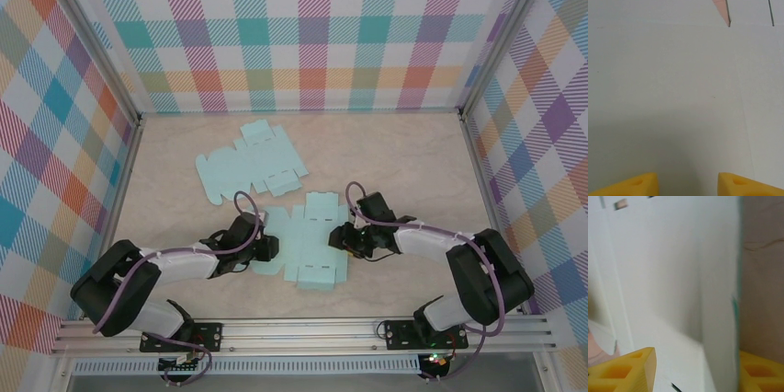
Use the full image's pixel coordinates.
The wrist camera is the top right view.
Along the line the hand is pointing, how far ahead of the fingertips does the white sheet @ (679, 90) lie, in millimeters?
34 millimeters

